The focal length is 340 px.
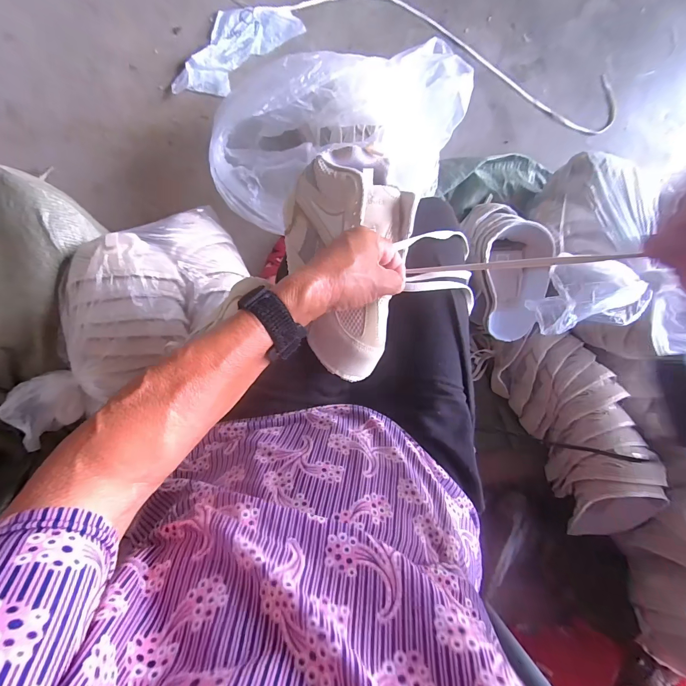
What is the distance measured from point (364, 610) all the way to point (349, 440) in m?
0.133

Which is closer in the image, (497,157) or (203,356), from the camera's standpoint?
(203,356)

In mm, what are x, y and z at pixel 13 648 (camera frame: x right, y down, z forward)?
(-119, 111, 122)

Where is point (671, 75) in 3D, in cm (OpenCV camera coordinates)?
(84.4, -68.7, 86.8)

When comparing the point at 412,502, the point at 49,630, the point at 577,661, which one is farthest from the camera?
the point at 577,661

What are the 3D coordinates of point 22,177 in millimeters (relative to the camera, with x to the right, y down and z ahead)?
(-474, -244, 500)

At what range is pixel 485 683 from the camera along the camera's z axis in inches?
6.20

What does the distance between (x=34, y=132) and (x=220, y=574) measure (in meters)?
0.957

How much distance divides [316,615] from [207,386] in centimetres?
14.2

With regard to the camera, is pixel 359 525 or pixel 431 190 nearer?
pixel 359 525

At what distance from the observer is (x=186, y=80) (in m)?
0.721

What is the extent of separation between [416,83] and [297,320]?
1.654 ft

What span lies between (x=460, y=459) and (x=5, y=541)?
33.9 centimetres

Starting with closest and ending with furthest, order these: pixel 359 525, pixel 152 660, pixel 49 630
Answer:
pixel 49 630 → pixel 152 660 → pixel 359 525

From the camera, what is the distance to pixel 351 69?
60.3 cm

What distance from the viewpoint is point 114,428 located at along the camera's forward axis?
19.7 cm

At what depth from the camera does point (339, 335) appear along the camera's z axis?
331 millimetres

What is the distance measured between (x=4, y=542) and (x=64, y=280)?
1.612ft

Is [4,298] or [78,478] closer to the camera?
[78,478]

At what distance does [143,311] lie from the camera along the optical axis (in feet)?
1.702

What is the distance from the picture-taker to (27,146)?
2.305ft

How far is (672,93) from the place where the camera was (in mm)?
872

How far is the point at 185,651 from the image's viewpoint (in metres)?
0.166
